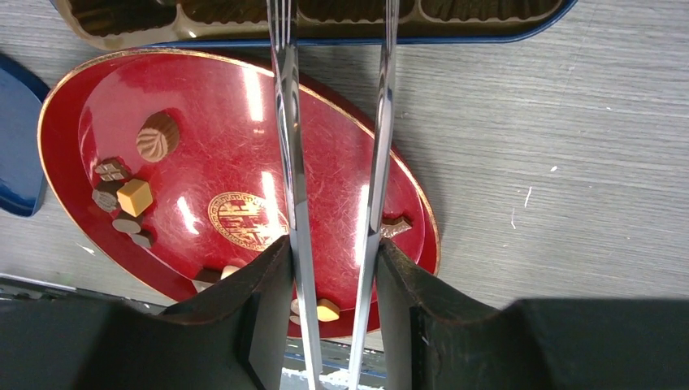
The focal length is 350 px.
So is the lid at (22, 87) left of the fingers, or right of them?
left

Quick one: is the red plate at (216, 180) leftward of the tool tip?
yep

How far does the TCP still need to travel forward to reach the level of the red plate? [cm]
9.9 cm

